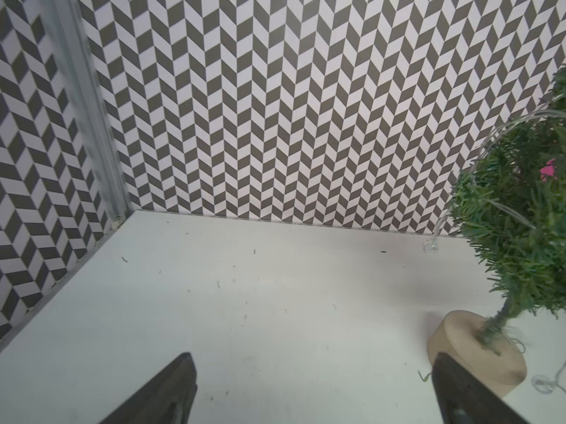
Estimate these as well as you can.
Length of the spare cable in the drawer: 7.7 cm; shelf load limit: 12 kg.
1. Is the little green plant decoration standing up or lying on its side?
Leaning, not lying flat
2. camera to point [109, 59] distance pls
around 0.427 metres
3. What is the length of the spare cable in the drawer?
The spare cable in the drawer is 7.7 cm long.
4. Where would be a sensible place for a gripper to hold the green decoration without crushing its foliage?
By its round, solid base
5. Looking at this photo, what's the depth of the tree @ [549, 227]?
around 0.167 metres
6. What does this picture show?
A small artificial tree with a round wooden-looking base stands on a white surface in front of black-and-white geometric patterned walls, with two dark gripper fingers at the bottom edge.
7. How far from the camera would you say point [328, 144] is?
around 0.501 metres
